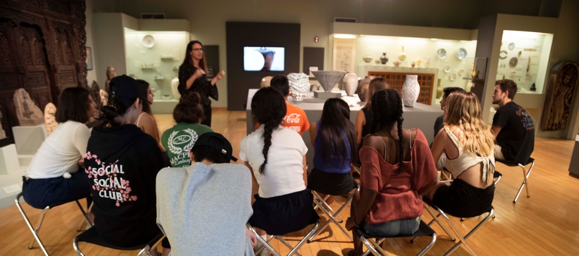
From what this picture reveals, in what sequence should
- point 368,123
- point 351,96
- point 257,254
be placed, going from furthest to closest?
point 351,96
point 368,123
point 257,254

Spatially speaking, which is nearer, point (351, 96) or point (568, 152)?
point (351, 96)

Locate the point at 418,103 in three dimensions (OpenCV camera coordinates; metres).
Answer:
(1.73, -0.33, 4.16)

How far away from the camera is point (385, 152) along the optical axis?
5.16 feet

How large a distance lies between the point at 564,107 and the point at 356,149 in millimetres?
6350

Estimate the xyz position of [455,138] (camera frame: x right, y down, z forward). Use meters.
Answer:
(1.08, 0.07, 2.03)

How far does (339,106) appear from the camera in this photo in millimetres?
2283

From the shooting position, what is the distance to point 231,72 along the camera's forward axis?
8477mm

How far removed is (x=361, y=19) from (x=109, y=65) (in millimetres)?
6470

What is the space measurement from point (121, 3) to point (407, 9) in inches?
301

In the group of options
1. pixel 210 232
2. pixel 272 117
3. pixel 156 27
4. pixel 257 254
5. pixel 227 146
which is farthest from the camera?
pixel 156 27

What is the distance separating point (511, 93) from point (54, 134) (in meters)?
4.03

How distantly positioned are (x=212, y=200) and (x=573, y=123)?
782 centimetres

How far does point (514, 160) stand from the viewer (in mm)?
3076

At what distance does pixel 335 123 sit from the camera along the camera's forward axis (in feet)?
7.34

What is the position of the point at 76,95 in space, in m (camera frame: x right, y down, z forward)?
(-1.47, -0.22, 2.14)

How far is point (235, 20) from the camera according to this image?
8.36m

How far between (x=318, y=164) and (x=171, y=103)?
683 centimetres

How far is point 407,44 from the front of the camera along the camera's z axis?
342 inches

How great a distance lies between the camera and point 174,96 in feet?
26.9

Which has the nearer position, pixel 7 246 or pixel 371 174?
pixel 371 174

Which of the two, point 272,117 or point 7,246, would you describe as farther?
point 7,246

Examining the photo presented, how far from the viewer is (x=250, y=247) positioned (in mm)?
1203
